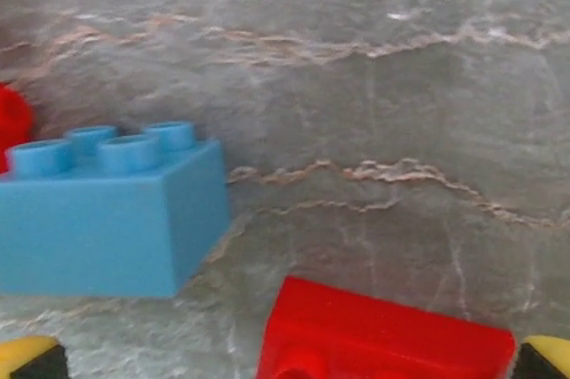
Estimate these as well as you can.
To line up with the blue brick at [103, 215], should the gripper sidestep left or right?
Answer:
left
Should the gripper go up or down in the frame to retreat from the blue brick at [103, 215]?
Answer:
down
